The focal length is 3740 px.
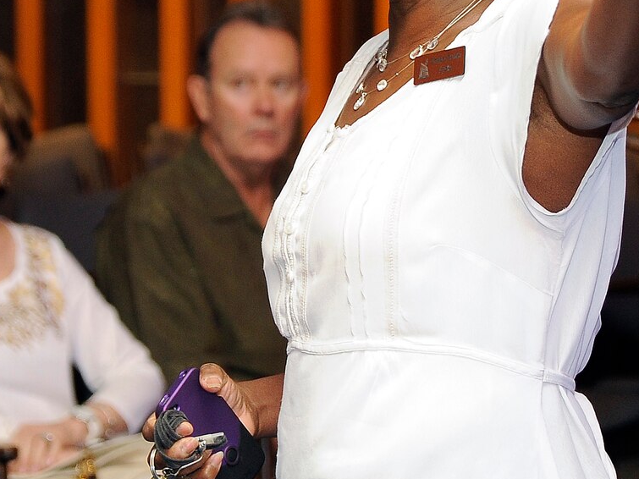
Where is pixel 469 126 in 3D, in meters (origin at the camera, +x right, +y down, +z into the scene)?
(0.12, -0.09, 2.91)

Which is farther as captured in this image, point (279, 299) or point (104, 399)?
point (104, 399)

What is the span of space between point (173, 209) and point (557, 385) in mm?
4111

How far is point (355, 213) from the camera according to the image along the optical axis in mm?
2998

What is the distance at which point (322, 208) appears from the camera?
10.1ft

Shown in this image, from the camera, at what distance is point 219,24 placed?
7613mm

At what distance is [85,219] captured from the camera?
8.84 meters

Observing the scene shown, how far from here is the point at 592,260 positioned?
3030 millimetres

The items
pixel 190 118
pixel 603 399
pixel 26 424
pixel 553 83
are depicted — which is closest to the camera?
pixel 553 83

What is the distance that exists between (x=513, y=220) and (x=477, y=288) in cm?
7

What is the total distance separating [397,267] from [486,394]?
0.41ft

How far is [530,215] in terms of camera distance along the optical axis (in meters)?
2.90

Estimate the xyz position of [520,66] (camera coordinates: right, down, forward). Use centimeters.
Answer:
(15, -13, 284)

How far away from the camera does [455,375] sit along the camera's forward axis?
2.98 meters

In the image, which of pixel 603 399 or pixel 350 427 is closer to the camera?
pixel 350 427

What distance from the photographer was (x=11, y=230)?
7031 mm

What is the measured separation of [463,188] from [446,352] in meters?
0.14

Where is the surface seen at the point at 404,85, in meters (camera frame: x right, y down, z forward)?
(0.07, -0.13, 3.09)

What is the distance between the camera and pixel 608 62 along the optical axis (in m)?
2.54

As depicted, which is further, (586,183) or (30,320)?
(30,320)

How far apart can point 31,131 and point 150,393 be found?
0.53 m

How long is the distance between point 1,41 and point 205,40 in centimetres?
645

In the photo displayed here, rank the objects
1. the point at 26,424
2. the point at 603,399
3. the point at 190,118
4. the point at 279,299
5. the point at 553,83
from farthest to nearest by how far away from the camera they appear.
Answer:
the point at 190,118 > the point at 603,399 > the point at 26,424 > the point at 279,299 > the point at 553,83
